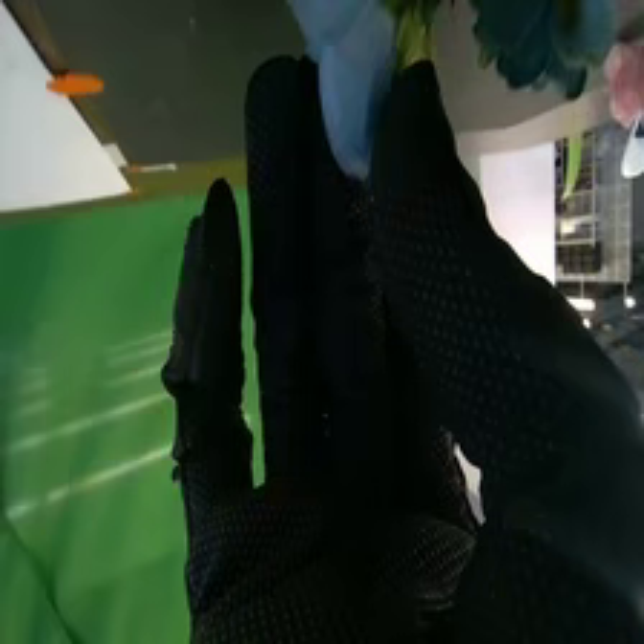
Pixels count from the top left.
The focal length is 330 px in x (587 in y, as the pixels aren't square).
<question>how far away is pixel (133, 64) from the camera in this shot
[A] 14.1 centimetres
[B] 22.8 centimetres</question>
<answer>A</answer>
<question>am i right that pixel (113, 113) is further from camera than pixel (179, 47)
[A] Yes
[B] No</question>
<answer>A</answer>
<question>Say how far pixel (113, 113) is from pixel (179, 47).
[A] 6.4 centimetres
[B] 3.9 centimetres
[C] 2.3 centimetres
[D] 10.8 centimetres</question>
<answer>A</answer>
